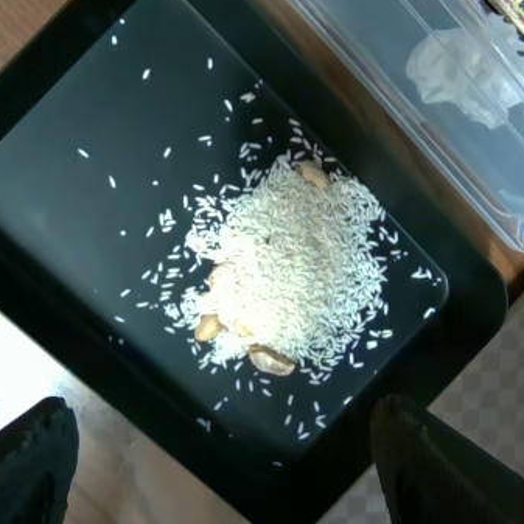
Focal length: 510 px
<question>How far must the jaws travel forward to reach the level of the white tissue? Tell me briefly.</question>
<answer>Around 18.2 cm to go.</answer>
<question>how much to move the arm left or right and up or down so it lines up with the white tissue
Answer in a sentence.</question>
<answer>It needs 11.6 cm to the right and 3.8 cm up.</answer>
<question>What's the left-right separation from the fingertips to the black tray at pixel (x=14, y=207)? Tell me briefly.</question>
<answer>Around 11.0 cm to the left.</answer>
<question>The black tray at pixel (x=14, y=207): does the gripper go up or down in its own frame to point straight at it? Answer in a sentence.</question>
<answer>In the end effector's frame, pointing straight at the black tray at pixel (x=14, y=207) requires the gripper to move down.</answer>
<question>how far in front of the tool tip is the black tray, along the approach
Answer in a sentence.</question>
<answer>I'd say 18.1 cm.</answer>
